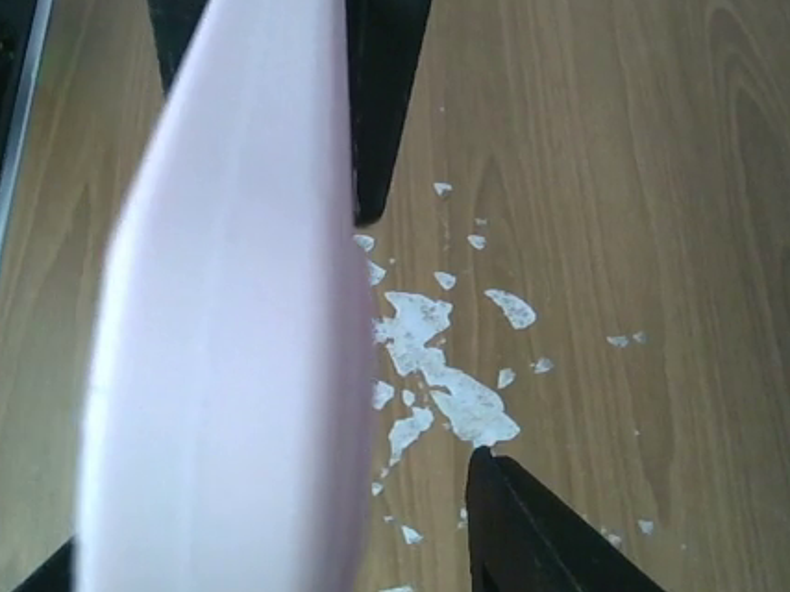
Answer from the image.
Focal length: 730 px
from the fingertips, is the pink case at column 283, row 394 under 140 millimetres away
Write 1 for yes and 0 for no.
Answer:
1
